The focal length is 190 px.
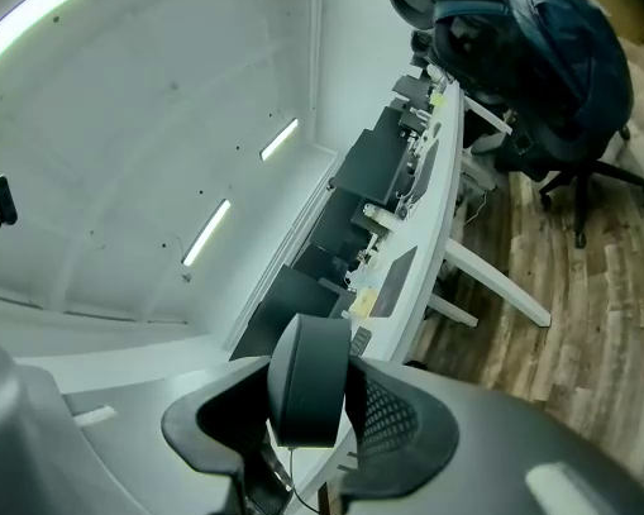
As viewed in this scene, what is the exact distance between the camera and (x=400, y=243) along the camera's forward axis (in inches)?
32.79

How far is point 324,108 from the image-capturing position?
373.8 centimetres

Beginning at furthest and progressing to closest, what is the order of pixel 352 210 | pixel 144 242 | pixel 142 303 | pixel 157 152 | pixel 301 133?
pixel 301 133 > pixel 142 303 > pixel 144 242 > pixel 157 152 > pixel 352 210

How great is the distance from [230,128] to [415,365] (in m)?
4.078

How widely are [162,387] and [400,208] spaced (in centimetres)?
117.2

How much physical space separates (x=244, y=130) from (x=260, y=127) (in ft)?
1.385

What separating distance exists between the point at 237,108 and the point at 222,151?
794mm

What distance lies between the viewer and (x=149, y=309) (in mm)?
2734

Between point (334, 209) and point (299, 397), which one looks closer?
point (299, 397)

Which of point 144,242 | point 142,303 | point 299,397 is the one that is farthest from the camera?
point 142,303

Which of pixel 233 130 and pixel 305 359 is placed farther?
pixel 233 130

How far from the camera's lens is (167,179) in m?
2.188

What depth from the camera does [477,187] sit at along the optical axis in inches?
57.37

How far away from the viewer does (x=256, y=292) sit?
12.885 feet

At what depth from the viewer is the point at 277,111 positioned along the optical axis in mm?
3493

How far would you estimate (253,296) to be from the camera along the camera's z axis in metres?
3.906

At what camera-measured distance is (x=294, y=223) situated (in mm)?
4316

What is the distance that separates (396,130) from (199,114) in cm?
265.9

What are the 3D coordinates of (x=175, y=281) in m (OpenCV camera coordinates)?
(-2.921, 0.462, 3.167)

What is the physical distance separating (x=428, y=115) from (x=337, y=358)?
6.904 feet

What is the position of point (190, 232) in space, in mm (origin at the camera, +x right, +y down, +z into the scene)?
(-2442, -496, 3080)

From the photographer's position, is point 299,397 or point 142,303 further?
point 142,303

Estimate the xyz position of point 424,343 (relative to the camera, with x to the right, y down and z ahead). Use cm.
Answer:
(80.6, 65.9, 132.0)
